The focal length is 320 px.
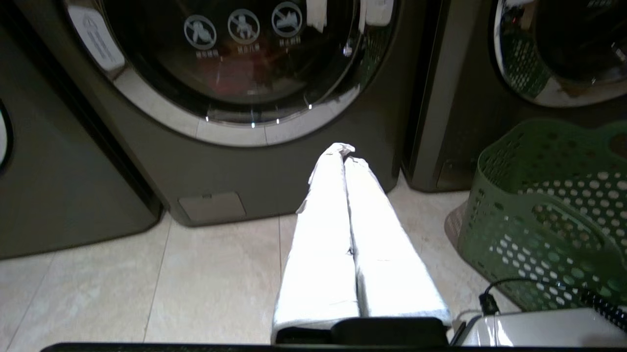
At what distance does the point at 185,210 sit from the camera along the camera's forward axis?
86.4 centimetres

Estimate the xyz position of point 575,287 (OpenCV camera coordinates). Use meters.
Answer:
(0.439, 0.187, 0.536)

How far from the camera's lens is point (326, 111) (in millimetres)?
690

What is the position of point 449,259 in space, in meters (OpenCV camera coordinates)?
(0.336, 0.206, 0.796)

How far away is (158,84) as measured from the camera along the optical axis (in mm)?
586

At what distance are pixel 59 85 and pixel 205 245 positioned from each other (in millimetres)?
489

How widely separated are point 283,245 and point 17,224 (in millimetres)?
680

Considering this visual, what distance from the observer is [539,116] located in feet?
2.392

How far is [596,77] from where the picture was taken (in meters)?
0.653

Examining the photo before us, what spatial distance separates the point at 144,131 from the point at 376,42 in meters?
0.493

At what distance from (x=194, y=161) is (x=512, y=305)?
30.94 inches

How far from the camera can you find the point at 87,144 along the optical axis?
0.684 m

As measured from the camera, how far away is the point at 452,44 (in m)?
0.612

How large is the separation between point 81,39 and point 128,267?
592mm

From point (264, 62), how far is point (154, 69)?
0.195 m

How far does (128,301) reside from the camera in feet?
2.604

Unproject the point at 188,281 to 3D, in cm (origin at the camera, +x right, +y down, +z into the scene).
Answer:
(-31.9, 26.7, 81.4)

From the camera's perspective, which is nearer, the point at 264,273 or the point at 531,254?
the point at 531,254

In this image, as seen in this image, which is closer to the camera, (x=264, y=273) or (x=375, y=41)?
(x=375, y=41)

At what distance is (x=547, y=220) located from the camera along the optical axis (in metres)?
0.536

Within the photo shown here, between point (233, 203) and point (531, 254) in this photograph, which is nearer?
point (531, 254)
